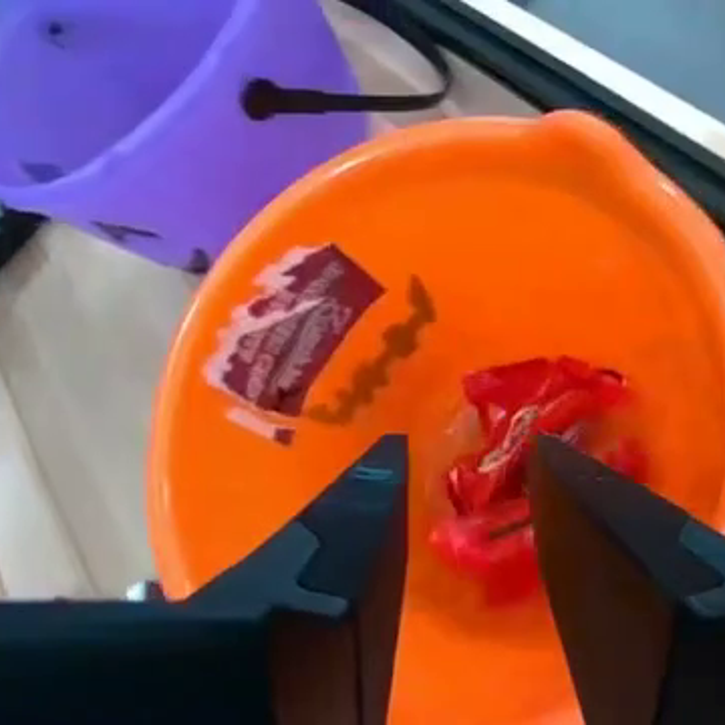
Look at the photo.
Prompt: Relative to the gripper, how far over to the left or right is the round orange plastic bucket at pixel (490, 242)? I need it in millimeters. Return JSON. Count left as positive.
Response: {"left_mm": -12}

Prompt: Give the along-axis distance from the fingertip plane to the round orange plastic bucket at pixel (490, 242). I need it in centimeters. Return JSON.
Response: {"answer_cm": 12.4}

